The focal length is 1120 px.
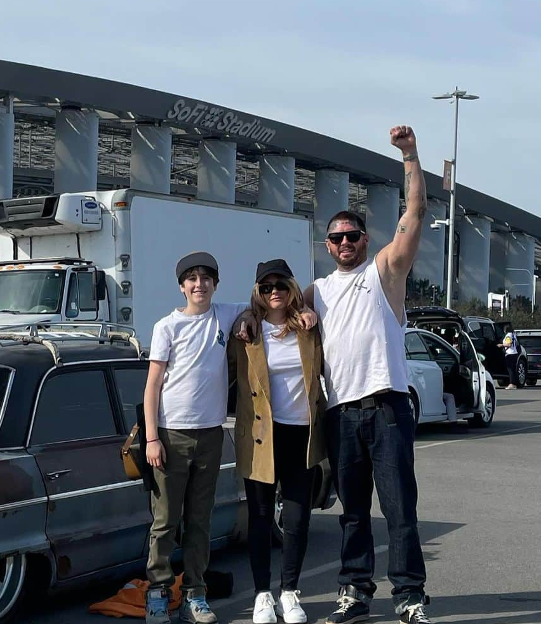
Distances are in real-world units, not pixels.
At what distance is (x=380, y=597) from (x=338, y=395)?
141 cm

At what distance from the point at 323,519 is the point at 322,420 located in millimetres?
3465

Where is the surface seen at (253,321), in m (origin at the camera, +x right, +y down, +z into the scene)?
(-0.09, 0.05, 5.67)

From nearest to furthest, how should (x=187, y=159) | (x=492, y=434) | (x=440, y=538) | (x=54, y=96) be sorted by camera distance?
(x=440, y=538)
(x=492, y=434)
(x=54, y=96)
(x=187, y=159)

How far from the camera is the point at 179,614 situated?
580cm

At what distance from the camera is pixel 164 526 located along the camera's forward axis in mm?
5590

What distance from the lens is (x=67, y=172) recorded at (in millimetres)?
43024

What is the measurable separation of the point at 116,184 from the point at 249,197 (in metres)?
9.81

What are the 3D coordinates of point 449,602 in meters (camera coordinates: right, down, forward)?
(0.99, 1.61, 6.14)

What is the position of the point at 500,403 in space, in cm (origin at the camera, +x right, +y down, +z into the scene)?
(507, 201, 2450)

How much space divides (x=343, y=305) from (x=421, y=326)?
49.6 feet

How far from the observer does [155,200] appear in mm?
16887

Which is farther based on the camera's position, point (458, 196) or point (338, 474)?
point (458, 196)

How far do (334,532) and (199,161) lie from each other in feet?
144

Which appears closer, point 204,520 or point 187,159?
point 204,520

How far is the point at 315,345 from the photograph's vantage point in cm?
569

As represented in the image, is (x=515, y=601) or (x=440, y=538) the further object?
(x=440, y=538)

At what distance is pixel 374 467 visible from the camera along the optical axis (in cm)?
561

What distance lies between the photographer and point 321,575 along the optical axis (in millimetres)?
6852

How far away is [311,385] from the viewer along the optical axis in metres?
5.62

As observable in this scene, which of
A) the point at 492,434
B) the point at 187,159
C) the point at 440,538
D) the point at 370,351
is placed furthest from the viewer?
the point at 187,159

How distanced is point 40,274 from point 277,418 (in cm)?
1147

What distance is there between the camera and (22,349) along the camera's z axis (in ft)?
20.1
